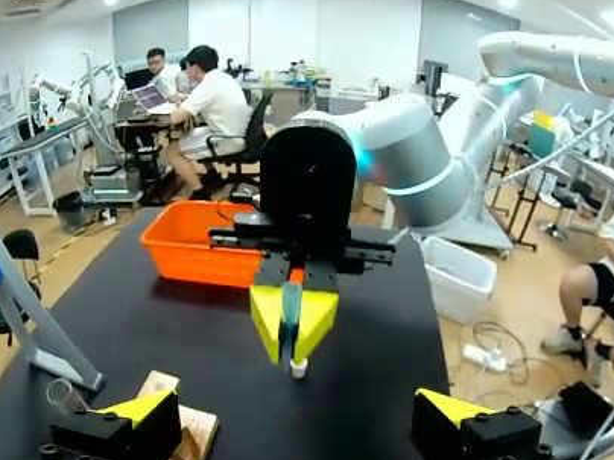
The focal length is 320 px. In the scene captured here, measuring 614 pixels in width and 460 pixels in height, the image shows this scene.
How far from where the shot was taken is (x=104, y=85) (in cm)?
402.3

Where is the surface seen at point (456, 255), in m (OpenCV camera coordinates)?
(0.807, 0.118, 1.610)

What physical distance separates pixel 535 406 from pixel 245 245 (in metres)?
1.09

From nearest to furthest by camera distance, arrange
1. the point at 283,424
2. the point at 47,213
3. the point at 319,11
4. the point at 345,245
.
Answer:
the point at 345,245 → the point at 283,424 → the point at 47,213 → the point at 319,11

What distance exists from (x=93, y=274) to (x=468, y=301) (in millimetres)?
1499

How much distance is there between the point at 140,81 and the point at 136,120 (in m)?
3.50

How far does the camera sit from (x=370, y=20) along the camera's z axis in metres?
4.17

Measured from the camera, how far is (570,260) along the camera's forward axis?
7.149 feet

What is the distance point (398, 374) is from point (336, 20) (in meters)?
5.19

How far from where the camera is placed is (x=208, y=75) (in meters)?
2.00

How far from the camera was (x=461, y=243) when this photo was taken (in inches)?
85.25

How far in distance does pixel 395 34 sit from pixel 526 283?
4.18 m

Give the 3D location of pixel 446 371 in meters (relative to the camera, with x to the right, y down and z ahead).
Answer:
(0.206, 0.199, 0.407)

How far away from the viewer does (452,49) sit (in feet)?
13.87

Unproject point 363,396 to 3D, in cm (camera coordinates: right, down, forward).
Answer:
(7.6, 21.2, 37.1)

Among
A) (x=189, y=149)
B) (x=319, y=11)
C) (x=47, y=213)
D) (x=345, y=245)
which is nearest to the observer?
(x=345, y=245)

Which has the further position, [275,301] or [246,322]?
[246,322]

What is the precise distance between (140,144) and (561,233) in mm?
4436

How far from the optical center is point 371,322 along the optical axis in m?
0.49

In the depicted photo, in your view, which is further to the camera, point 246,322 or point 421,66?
point 421,66

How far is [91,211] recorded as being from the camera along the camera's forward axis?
2351 millimetres

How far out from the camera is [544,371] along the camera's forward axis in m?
1.21

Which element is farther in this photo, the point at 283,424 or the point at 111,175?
the point at 111,175
